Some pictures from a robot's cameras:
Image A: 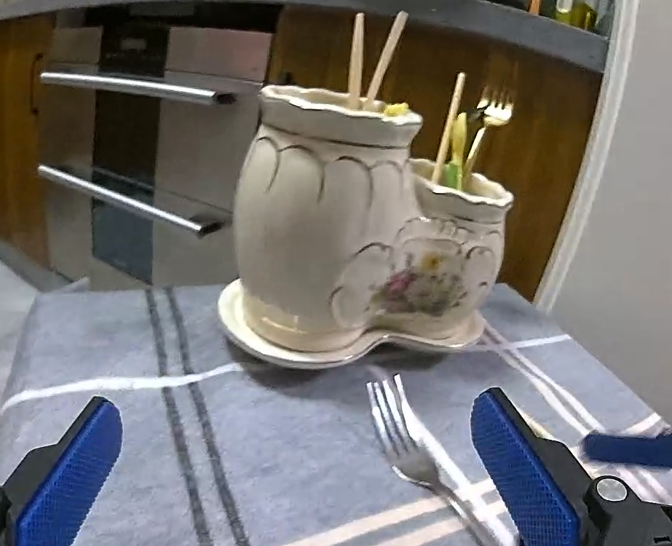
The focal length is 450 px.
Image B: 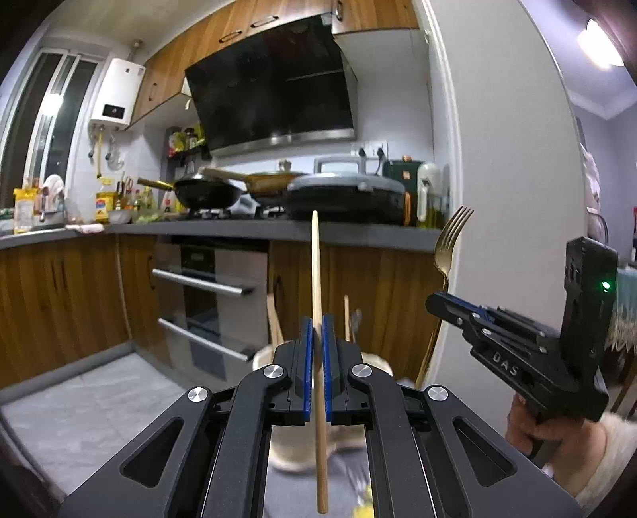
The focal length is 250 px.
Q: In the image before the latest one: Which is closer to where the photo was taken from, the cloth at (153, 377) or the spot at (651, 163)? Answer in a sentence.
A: Between the cloth at (153, 377) and the spot at (651, 163), the one closer to the camera is the cloth at (153, 377).
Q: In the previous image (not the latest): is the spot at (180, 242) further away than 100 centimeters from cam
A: No.
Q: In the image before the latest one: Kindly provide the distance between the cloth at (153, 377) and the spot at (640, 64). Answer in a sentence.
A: A straight line from the cloth at (153, 377) to the spot at (640, 64) would be 47.0 centimeters long.
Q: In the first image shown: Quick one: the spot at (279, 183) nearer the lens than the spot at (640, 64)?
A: Yes.
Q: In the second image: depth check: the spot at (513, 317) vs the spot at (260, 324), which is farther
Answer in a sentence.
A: Between the spot at (513, 317) and the spot at (260, 324), the greater distance from the camera belongs to the spot at (260, 324).
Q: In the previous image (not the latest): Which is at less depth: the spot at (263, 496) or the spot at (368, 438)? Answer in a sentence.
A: From the camera's viewpoint, the closer of the spot at (263, 496) and the spot at (368, 438) is the spot at (263, 496).
